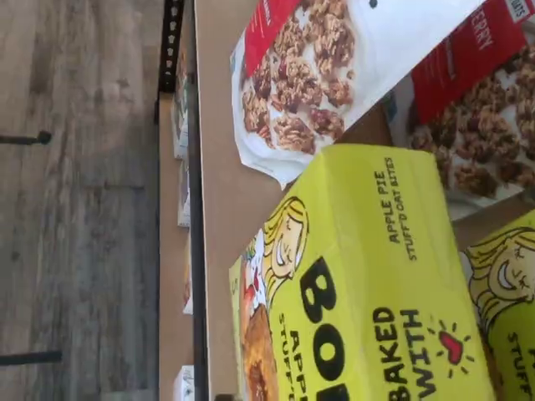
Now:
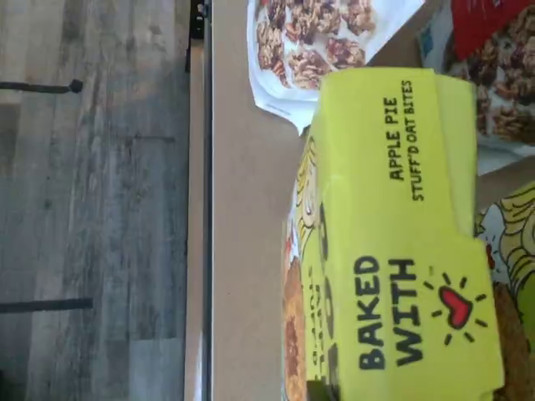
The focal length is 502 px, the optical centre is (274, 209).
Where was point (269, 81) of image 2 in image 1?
[255, 143]
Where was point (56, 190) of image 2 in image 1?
[23, 242]
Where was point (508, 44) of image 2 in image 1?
[464, 112]
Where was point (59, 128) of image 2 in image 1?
[27, 179]
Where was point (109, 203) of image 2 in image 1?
[77, 253]
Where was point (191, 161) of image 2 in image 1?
[161, 209]
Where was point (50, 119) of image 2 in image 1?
[17, 170]
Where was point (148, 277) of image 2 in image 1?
[118, 328]
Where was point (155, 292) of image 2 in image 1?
[126, 343]
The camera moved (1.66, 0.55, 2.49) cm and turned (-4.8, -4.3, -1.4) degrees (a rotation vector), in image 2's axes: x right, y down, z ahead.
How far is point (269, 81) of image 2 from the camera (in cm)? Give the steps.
In image 1: (255, 143)
Lens distortion: small
Corrected for the turn = (255, 143) rotated by (4.8, 4.3, 1.4) degrees = (295, 100)
Parallax in x = 295 − 269 = 26 px
Pixels from centre = 295 − 274 = 21 px
Depth = (focal length × move right − pixels from centre × move ahead) ÷ parallax = (502 × 1.66 − 21 × 2.49) ÷ 26 = (833.32 − 52.29) ÷ 26 = 781.03 ÷ 26 = 30.0 cm
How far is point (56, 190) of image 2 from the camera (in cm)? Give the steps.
In image 1: (23, 242)
Lens distortion: small
Corrected for the turn = (23, 242) rotated by (4.8, 4.3, 1.4) degrees = (69, 194)
Parallax in x = 69 − 56 = 13 px
Pixels from centre = 69 − 274 = -205 px
Depth = (focal length × move right − pixels from centre × move ahead) ÷ parallax = (502 × 1.66 − (-205) × 2.49) ÷ 13 = (833.32 − (-510.45)) ÷ 13 = 1343.77 ÷ 13 = 103.4 cm
